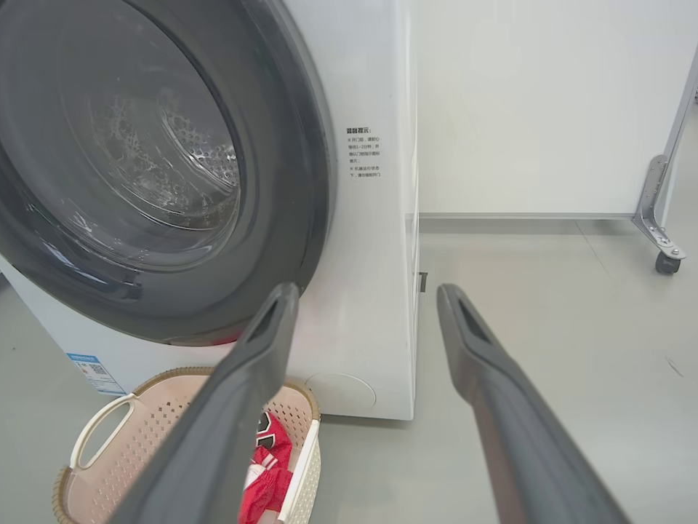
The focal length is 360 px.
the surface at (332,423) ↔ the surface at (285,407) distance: 112 millimetres
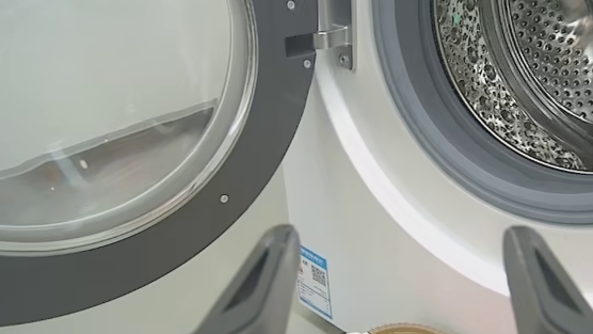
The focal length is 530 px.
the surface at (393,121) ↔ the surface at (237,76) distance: 158 millimetres
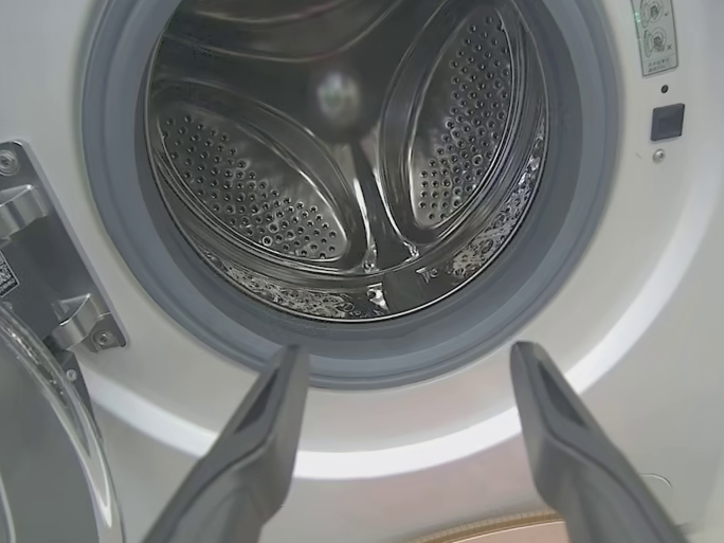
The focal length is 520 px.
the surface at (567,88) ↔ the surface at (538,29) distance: 42 millimetres
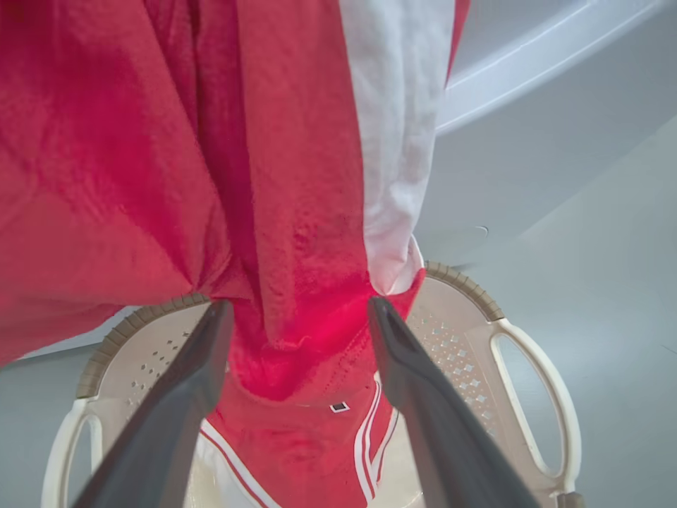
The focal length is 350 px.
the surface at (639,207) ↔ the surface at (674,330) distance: 201 millimetres
